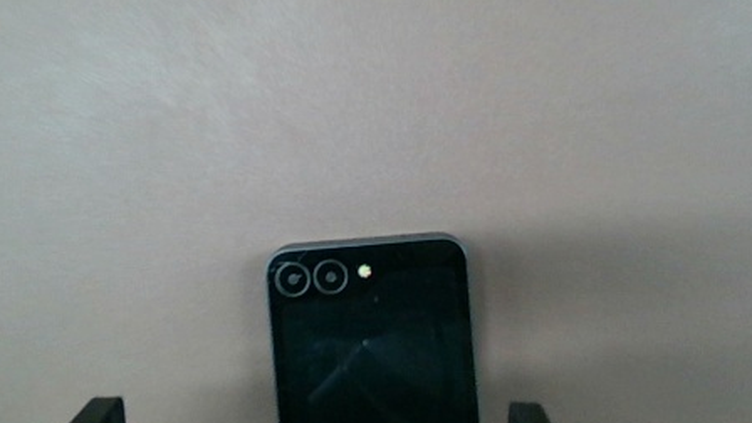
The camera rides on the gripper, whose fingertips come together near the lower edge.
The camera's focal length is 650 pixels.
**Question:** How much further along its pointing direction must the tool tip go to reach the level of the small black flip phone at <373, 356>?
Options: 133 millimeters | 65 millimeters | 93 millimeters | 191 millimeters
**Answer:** 65 millimeters

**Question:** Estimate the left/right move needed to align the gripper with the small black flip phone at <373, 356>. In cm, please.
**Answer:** 1.4 centimeters to the right

